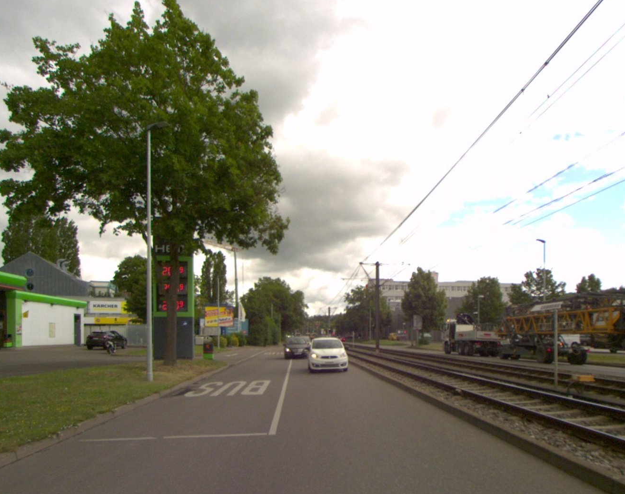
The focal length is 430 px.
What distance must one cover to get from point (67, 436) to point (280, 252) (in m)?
13.4

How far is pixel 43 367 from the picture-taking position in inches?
715

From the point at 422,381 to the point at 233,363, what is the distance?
1640 centimetres

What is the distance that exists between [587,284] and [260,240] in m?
57.3

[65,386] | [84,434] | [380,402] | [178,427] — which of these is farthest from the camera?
[65,386]

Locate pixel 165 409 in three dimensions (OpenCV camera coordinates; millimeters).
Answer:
(-3485, 3848, 9892)

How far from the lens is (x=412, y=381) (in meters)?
13.4

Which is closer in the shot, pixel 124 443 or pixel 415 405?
pixel 124 443

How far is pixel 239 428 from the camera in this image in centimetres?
764

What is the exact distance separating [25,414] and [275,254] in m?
12.5

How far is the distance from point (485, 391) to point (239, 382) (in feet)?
29.2

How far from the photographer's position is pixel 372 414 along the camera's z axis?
8.36 m

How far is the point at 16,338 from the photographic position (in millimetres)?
31905

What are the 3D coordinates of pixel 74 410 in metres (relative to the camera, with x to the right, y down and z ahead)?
(-4.93, 3.36, 8.68)

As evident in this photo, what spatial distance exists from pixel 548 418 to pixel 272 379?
11.1m

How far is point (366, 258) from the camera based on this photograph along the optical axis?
31.8 m

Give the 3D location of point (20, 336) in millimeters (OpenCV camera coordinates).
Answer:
(-21510, 6667, 32410)

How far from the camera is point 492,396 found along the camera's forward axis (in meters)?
10.3

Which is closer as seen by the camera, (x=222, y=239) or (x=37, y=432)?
(x=37, y=432)

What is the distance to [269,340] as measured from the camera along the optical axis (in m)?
71.2

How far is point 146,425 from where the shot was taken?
818cm

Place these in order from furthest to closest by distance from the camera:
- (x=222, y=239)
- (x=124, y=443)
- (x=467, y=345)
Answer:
(x=467, y=345), (x=222, y=239), (x=124, y=443)

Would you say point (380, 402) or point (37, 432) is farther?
point (380, 402)
